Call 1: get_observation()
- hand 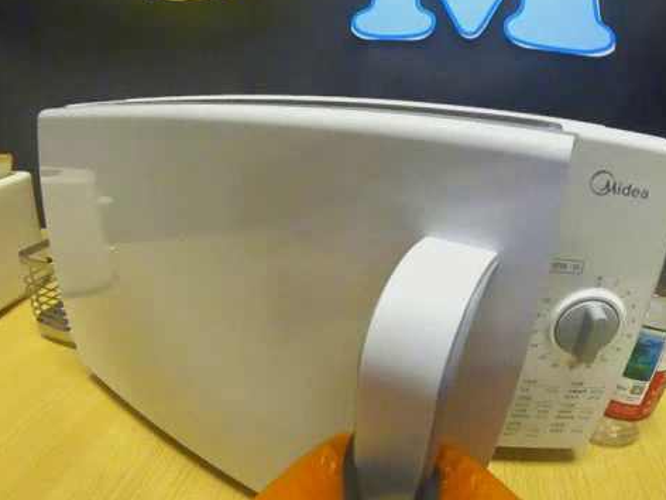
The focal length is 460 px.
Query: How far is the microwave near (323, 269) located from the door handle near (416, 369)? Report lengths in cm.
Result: Approx. 5.0 centimetres
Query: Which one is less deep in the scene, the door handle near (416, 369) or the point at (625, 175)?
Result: The door handle near (416, 369)
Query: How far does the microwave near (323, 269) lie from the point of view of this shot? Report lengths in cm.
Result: Approx. 13.5 centimetres
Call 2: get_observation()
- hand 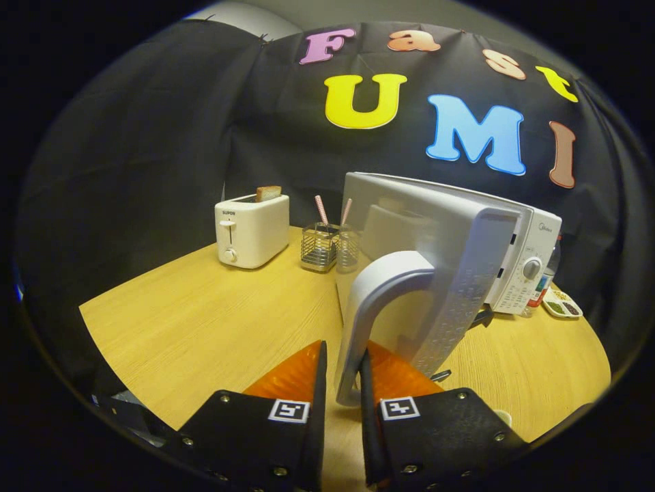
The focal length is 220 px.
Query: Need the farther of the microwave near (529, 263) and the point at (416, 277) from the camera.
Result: The microwave near (529, 263)
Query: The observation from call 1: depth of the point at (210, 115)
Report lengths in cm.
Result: Approx. 14.6 centimetres
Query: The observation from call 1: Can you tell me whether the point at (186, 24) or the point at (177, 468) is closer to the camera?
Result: The point at (177, 468)
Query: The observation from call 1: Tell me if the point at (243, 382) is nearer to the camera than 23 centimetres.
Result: Yes
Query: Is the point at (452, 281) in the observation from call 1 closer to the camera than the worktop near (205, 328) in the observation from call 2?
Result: Yes
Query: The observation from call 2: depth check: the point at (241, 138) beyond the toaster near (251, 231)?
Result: Yes
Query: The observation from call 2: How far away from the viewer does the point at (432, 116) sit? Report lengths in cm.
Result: Approx. 56.5 centimetres
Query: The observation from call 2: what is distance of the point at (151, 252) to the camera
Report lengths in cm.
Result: Approx. 66.7 centimetres
